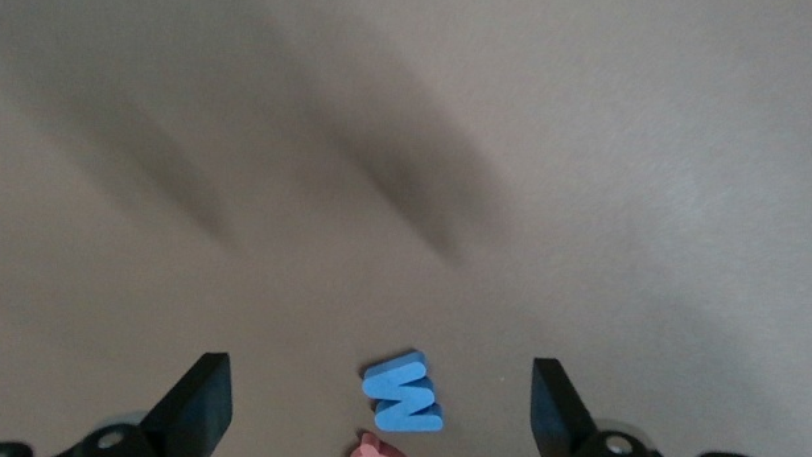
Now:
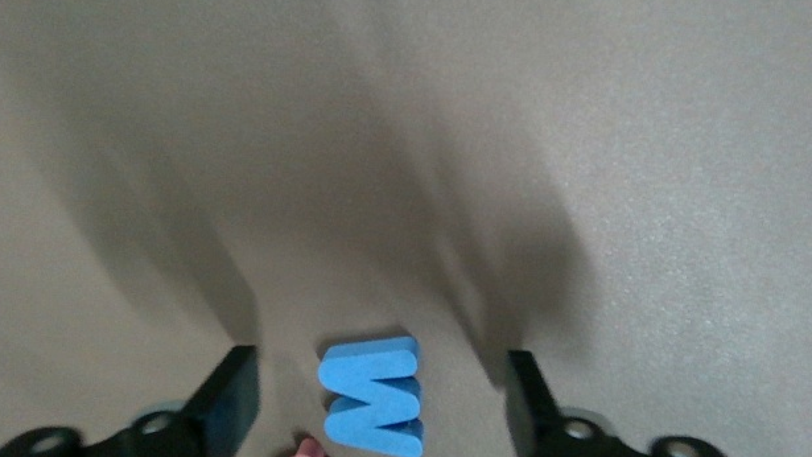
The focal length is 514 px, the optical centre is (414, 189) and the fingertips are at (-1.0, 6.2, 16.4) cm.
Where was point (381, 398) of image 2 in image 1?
[408, 395]
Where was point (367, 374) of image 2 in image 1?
[396, 382]
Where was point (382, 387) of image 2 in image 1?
[407, 388]
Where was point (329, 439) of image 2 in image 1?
[380, 430]
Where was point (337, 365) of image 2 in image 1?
[374, 380]
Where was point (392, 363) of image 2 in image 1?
[411, 371]
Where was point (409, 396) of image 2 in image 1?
[426, 390]
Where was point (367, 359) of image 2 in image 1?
[394, 372]
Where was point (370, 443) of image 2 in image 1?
[407, 426]
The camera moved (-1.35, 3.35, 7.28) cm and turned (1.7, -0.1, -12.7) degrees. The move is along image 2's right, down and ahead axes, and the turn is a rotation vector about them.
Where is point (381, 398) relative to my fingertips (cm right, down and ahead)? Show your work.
In image 1: (408, 395)
Lens distortion: small
Corrected for the turn = (408, 395) rotated by (-1.7, 0.1, 12.7) degrees = (361, 406)
Parallax in x = 361 − 381 = -20 px
Pixels from centre = 361 − 414 = -53 px
Depth = (focal length × move right − pixels from centre × move ahead) ÷ parallax = (514 × (-1.35) − (-53) × 7.28) ÷ (-20) = (-693.9 − (-385.84)) ÷ (-20) = -308.06 ÷ (-20) = 15.4 cm
Right of the camera = (x − centre x) × depth ÷ focal length = (381 − 414) × 15.4 ÷ 514 = -1.0 cm
Down from the camera = (y − centre y) × depth ÷ focal length = (398 − 189) × 15.4 ÷ 514 = 6.3 cm
From the fingertips = (right, down, depth) − fingertips = (-1.0, 6.3, 15.4) − (-1.0, 6.2, 16.4) = (0.0, 0.1, -1.0) cm
Between the fingers? yes
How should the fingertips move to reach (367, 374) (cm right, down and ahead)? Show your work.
In image 1: (396, 382)
Lens distortion: small
Corrected for the turn = (396, 382) rotated by (-1.7, 0.1, 12.7) degrees = (353, 391)
Parallax in y = 391 − 374 = 17 px
Pixels from centre = 391 − 189 = 202 px
Depth = (focal length × move down − pixels from centre × move ahead) ÷ parallax = (514 × 3.35 − 202 × 7.28) ÷ 17 = (1721.9 − 1470.56) ÷ 17 = 251.34 ÷ 17 = 14.8 cm
Right of the camera = (x − centre x) × depth ÷ focal length = (367 − 414) × 14.8 ÷ 514 = -1.4 cm
Down from the camera = (y − centre y) × depth ÷ focal length = (374 − 189) × 14.8 ÷ 514 = 5.3 cm
From the fingertips = (right, down, depth) − fingertips = (-1.4, 5.3, 14.8) − (-1.0, 6.2, 16.4) = (-0.4, -0.9, -1.6) cm
Between the fingers? maybe
